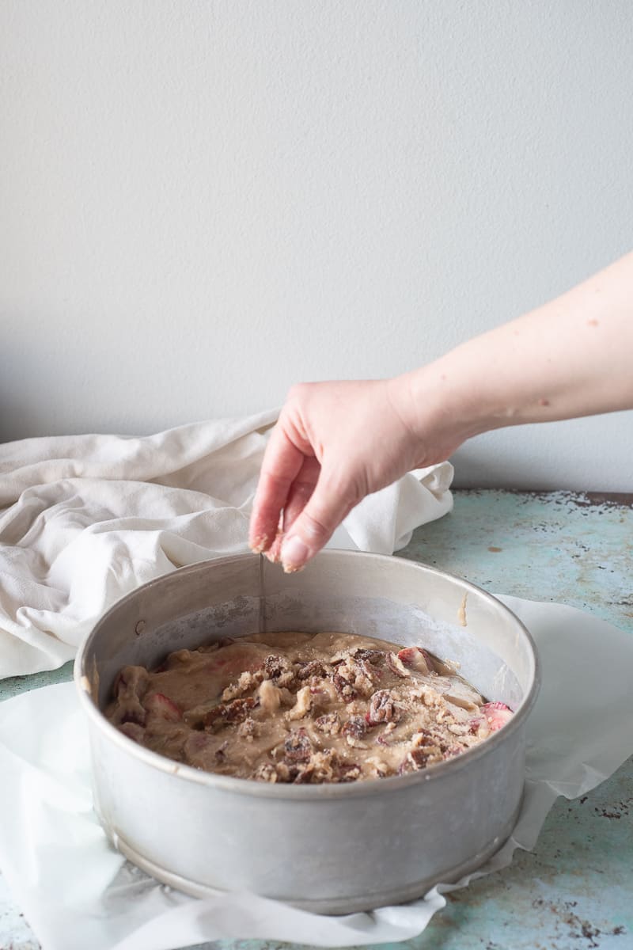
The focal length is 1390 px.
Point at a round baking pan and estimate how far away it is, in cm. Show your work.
Position in the image: (310, 820)
Edges: (90, 744), (523, 732)
Apparent span = √((523 - 90)² + (744 - 732)²) = 433 px
Physical span ≈ 22.3 cm
Depth = focal length · physical span / apparent span = 1390 · 22.3 / 433 = 71.6 cm
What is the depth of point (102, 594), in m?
0.93
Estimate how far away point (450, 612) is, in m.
0.88
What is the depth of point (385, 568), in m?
0.90
